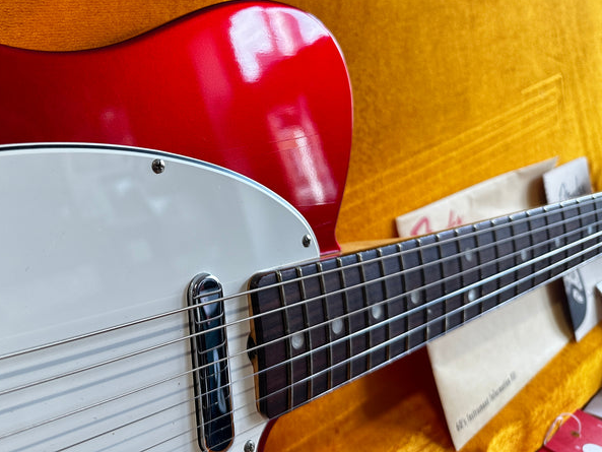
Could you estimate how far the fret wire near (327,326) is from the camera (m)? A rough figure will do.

0.39

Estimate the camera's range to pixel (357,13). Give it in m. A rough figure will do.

0.52

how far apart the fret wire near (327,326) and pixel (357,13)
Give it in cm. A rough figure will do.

20

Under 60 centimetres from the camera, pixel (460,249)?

Yes

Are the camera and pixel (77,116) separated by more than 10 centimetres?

Yes

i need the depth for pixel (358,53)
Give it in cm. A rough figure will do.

52

